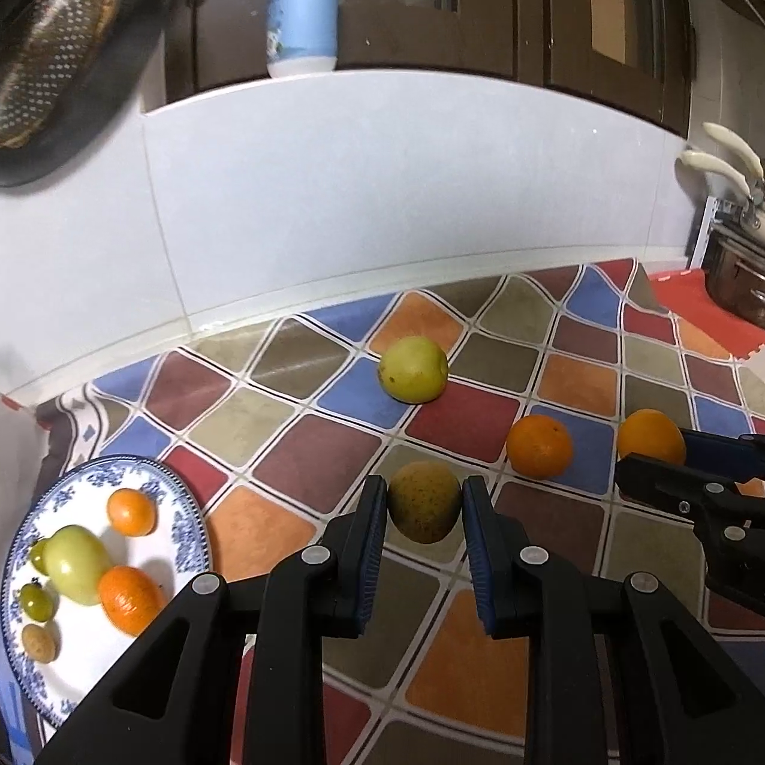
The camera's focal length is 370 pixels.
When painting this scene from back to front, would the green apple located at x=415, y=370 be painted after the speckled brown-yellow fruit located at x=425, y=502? No.
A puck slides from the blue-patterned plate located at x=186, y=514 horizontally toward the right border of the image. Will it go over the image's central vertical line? Yes.
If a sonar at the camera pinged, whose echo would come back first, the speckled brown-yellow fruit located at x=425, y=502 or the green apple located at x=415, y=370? The speckled brown-yellow fruit.
